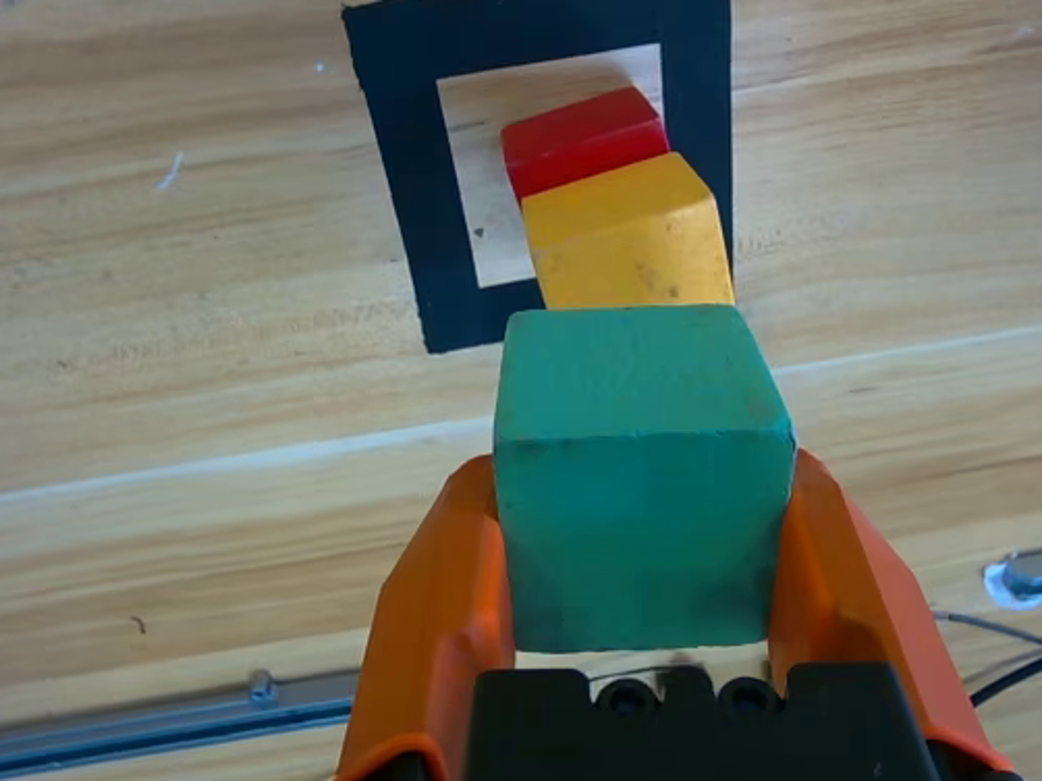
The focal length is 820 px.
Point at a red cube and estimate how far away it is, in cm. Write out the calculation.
Position in the image: (584, 138)
Opposite edges: (507, 165), (656, 115)
Span in the image = sqrt((656 - 507)**2 + (165 - 115)**2) = 157 px
Physical span ~ 3.8 cm
Distance from the camera = focal length * physical span / span in the image = 820 * 3.8 / 157 = 19.8 cm
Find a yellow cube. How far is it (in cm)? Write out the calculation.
Position in the image: (629, 235)
Opposite edges: (534, 262), (719, 224)
Span in the image = sqrt((719 - 534)**2 + (262 - 224)**2) = 189 px
Physical span ~ 4.0 cm
Distance from the camera = focal length * physical span / span in the image = 820 * 4.0 / 189 = 17.4 cm
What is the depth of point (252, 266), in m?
0.246
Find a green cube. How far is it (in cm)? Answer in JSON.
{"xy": [638, 472], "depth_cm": 10.9}
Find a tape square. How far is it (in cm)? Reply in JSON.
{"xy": [403, 138], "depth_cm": 23.0}
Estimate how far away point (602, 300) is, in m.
0.178
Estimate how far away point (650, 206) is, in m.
0.172
